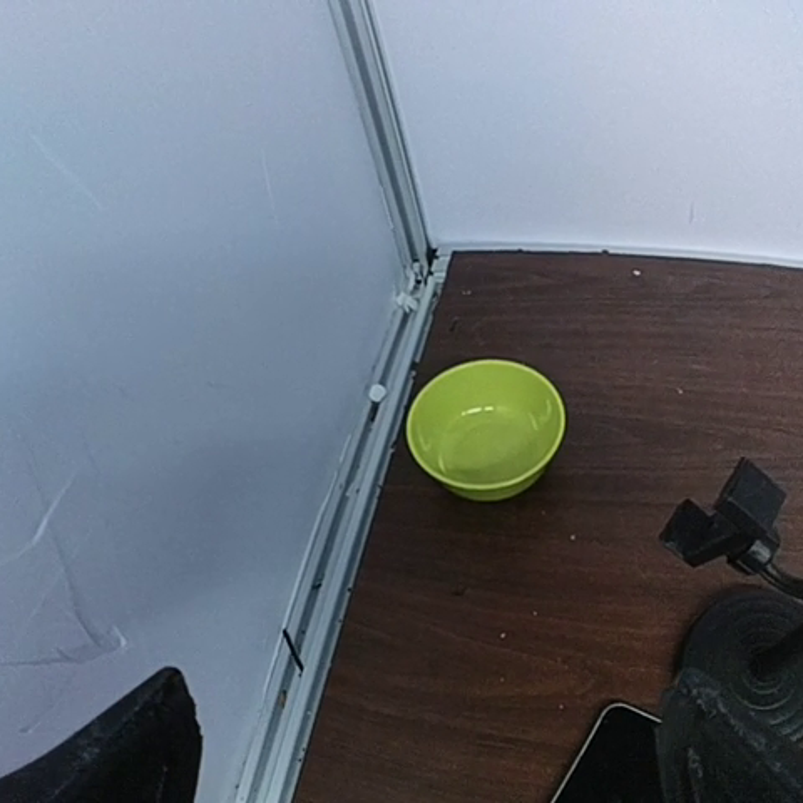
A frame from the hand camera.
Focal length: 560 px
Sideways, where's the phone stand seen at 755,639 compared to the fingertips, in cm? Tell me briefly.
Roughly 20.7 cm to the right.

how far in front of the tool tip is the phone stand seen at 755,639, along the approach
Measure in cm. Tell me briefly.
15.0 cm along the approach axis.

